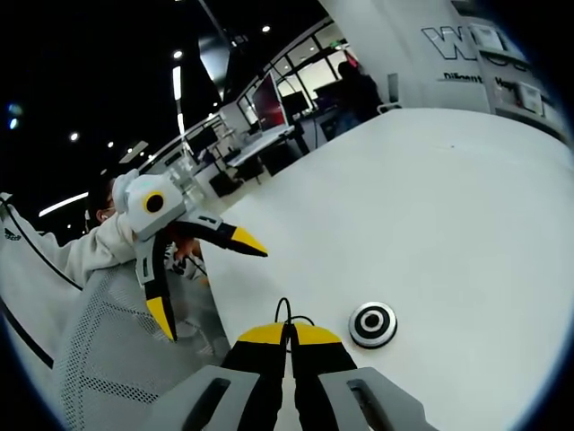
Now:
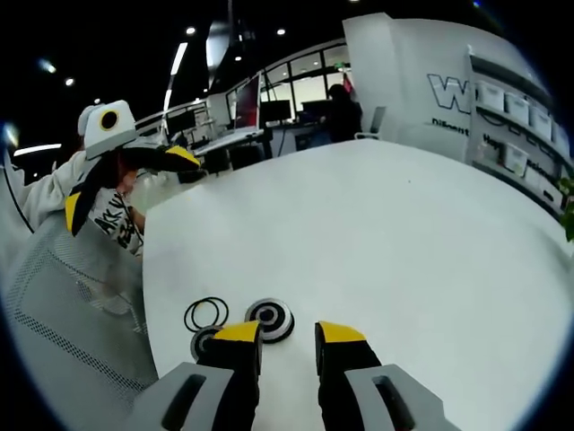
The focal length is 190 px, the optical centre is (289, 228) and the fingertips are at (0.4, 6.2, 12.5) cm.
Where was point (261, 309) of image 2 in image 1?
[365, 315]
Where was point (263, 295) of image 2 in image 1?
[361, 300]
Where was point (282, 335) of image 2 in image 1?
[387, 340]
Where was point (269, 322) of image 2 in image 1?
[375, 328]
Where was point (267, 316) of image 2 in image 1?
[372, 322]
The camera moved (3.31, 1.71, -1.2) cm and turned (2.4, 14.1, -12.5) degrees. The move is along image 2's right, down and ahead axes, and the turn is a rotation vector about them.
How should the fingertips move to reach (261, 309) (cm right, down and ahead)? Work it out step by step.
Same point in image 1: (365, 315)
Lens distortion: too large to triangulate
Depth: about 15.8 cm
Right of the camera: about -2.5 cm
Down from the camera: about 7.2 cm
Offset = (right, down, depth) - fingertips = (-2.5, 7.2, 15.8) - (0.4, 6.2, 12.5) = (-2.9, 1.0, 3.3) cm
Between the fingers? no
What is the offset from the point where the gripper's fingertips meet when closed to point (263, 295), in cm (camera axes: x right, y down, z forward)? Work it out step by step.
Same point in image 1: (361, 300)
Lens distortion: too large to triangulate
Depth: about 19.3 cm
Right of the camera: about -2.8 cm
Down from the camera: about 7.2 cm
Offset = (right, down, depth) - fingertips = (-2.8, 7.2, 19.3) - (0.4, 6.2, 12.5) = (-3.2, 1.0, 6.8) cm
Between the fingers? no
